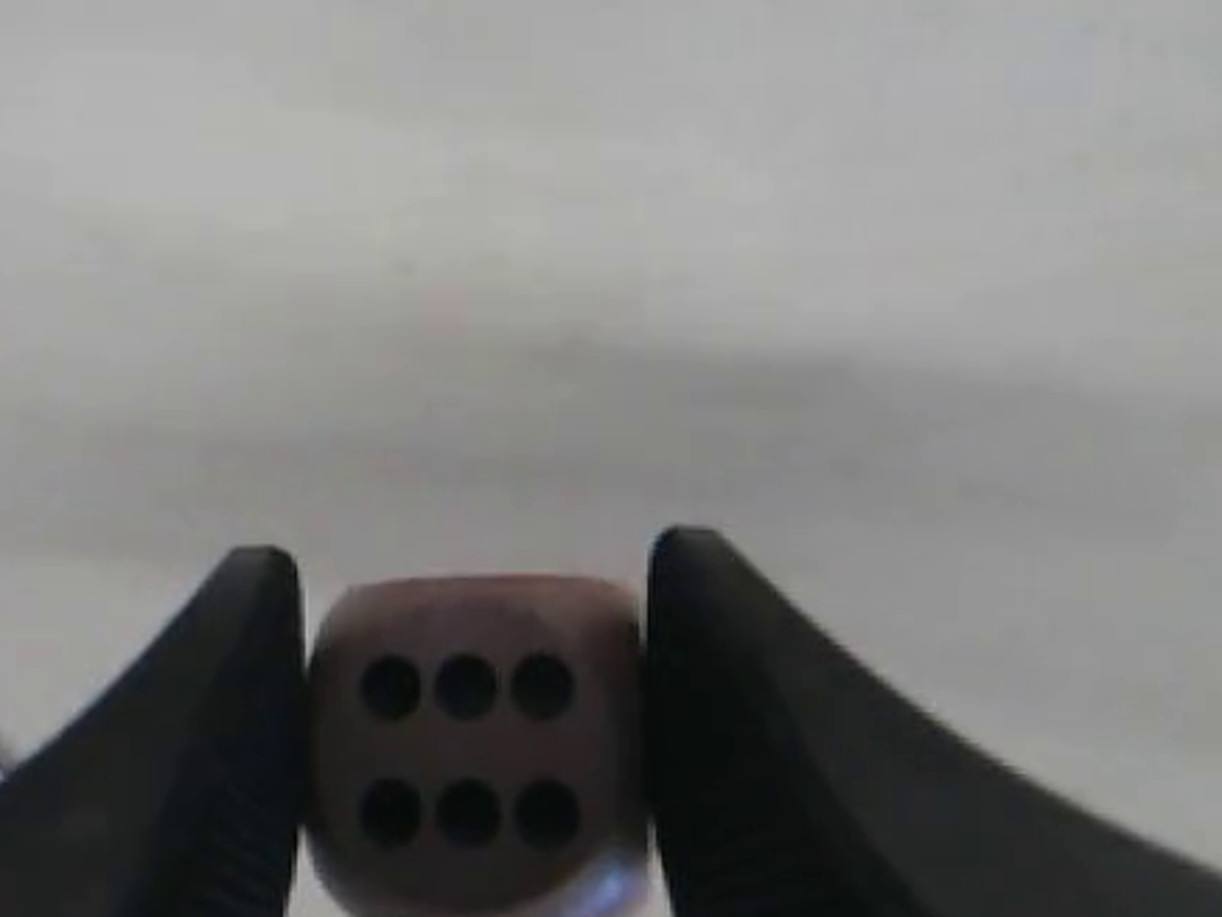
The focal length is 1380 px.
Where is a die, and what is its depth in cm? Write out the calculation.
Position in the image: (472, 699)
Endpoints: (312, 757), (640, 757)
Apparent size = 640 − 312 = 328 px
Real size ≈ 2.7 cm
Distance = focal length × real size ÷ apparent size = 1380 × 2.7 ÷ 328 = 11.4 cm
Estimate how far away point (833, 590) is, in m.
0.226
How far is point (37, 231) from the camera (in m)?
0.222
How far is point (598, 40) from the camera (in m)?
0.210
